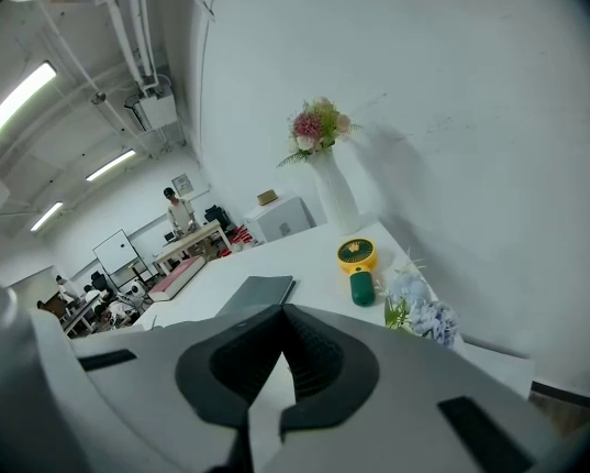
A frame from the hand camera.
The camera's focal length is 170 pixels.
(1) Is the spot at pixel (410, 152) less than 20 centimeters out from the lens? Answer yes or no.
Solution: No.
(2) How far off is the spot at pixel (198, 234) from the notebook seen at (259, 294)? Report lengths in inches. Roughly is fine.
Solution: 87 inches.
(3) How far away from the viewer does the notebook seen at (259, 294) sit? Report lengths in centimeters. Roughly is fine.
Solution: 37 centimeters.
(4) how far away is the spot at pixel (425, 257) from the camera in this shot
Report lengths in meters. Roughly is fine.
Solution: 0.49 meters.
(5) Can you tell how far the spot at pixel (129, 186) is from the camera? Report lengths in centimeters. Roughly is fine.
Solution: 323 centimeters.
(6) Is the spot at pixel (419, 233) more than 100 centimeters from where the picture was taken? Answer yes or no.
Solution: No.
